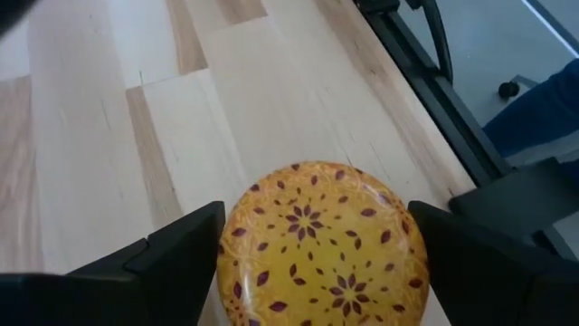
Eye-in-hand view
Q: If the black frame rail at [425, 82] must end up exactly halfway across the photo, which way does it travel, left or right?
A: Left.
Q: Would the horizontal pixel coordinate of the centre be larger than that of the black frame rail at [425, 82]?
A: No.
